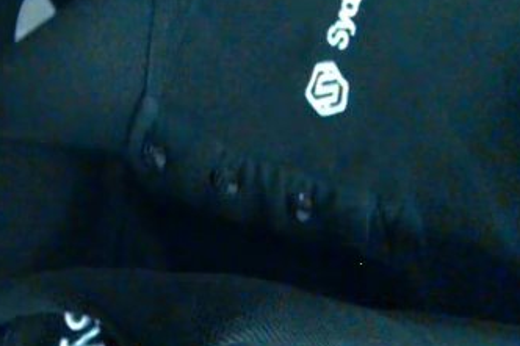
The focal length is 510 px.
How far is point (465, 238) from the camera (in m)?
0.25
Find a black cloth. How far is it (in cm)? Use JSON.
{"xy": [140, 143], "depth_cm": 18.5}
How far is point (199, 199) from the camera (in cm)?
20.1
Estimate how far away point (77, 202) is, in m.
0.17
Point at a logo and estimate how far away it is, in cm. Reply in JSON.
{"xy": [328, 86], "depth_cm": 22.5}
